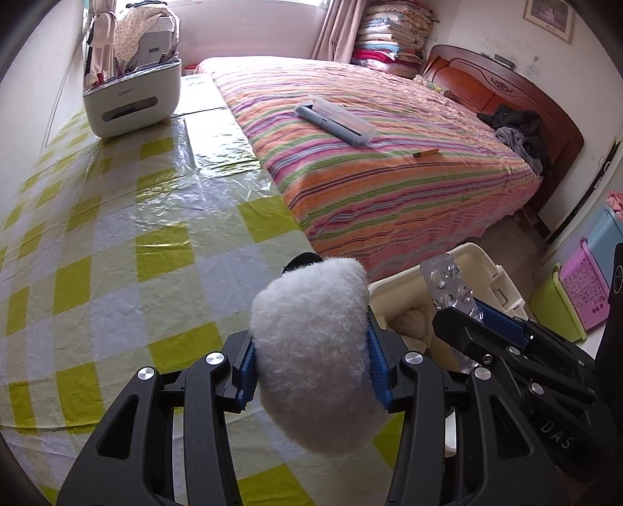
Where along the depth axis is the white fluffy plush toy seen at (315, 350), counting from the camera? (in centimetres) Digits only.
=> 8.2
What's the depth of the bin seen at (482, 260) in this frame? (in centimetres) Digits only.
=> 25.8
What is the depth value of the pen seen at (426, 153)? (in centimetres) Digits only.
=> 40.2
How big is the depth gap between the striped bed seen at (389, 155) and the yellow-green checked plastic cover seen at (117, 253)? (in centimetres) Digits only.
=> 19.3
